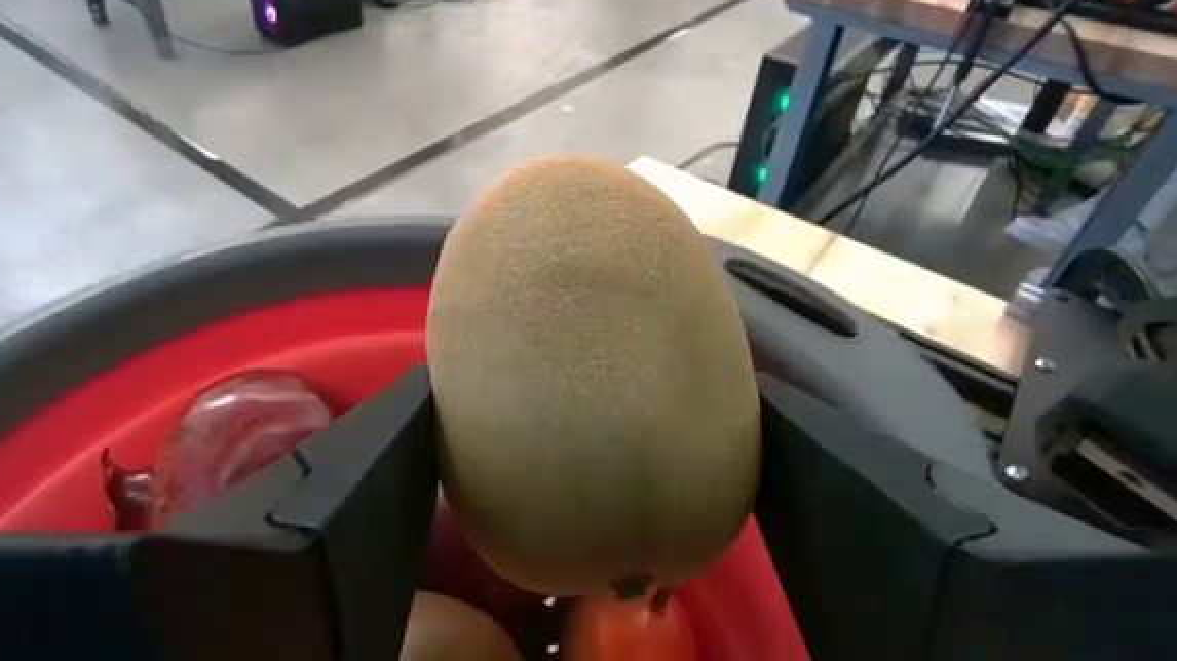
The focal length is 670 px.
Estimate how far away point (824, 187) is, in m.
1.963
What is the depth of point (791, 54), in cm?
187.3
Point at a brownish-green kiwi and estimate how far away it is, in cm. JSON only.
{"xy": [592, 362], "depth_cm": 8.3}
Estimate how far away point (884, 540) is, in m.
0.068
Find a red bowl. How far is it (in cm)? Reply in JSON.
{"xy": [118, 395], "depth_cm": 14.2}
